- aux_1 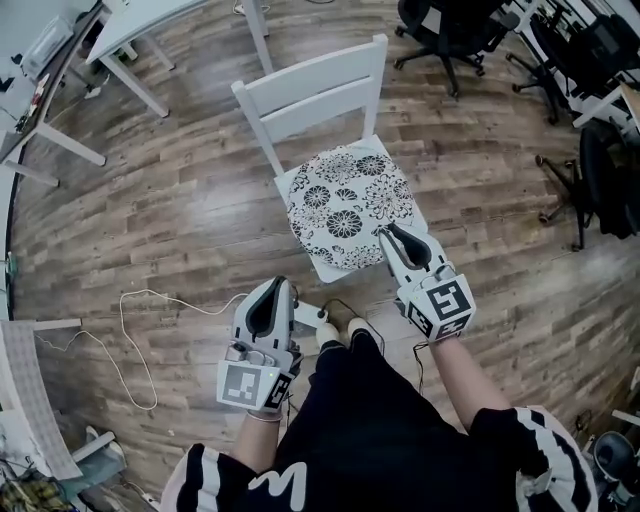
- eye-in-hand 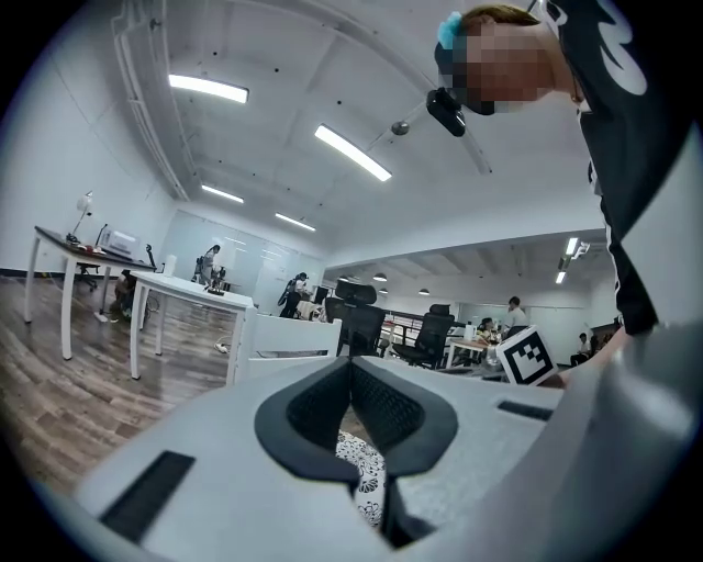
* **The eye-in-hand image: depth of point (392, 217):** 12.9 feet
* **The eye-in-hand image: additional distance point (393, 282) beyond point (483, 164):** 15.4 feet
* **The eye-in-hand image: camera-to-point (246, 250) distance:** 15.8 feet
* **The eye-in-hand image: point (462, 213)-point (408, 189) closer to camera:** point (462, 213)
